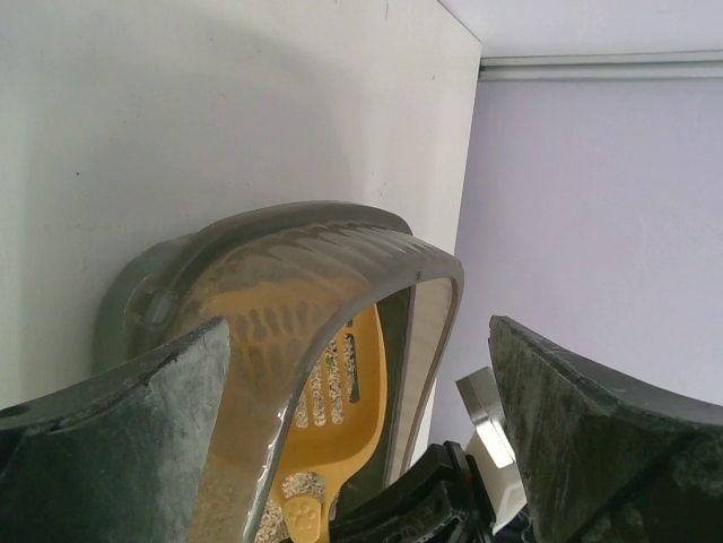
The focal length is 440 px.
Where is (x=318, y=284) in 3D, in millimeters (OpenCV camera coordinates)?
(-18, 5, 173)

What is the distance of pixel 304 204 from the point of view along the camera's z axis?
0.744ft

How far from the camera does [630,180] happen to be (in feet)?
2.054

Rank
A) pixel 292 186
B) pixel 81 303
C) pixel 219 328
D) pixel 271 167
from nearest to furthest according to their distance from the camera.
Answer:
pixel 219 328
pixel 81 303
pixel 271 167
pixel 292 186

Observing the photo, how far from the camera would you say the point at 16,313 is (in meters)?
0.171

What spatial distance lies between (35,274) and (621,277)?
2.315ft

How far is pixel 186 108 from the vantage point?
21.9 cm

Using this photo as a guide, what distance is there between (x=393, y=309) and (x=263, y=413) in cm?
23.5

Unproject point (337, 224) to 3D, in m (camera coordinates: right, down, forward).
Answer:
(-0.015, -0.025, 0.231)

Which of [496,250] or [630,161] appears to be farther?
[496,250]

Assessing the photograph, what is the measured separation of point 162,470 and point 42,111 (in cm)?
14.6

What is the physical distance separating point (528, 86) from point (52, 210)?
26.53 inches

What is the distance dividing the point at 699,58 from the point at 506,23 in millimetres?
262

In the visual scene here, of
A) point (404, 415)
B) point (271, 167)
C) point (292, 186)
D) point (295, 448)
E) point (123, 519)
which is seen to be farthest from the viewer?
point (404, 415)

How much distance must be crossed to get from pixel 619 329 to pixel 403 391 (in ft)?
1.487

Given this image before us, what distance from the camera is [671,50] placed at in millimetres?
559

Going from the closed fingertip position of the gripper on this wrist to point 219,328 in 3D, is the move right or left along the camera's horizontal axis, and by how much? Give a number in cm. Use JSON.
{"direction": "left", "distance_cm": 4.4}

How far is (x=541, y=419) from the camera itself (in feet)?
0.342

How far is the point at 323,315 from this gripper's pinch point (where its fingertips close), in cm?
2.0

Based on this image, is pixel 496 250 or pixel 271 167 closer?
pixel 271 167

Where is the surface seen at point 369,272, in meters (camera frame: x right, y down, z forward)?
(0.002, 0.000, 0.196)

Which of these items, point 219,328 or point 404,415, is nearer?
point 219,328

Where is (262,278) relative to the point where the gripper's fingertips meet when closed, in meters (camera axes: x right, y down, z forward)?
(-0.038, -0.016, 0.022)

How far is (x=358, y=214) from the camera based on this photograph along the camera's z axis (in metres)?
0.255

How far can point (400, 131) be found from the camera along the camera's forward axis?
434 millimetres

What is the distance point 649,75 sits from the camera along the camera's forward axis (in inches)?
23.20

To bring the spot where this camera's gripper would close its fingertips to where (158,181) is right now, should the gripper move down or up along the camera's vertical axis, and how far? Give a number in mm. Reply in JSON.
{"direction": "up", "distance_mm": 63}
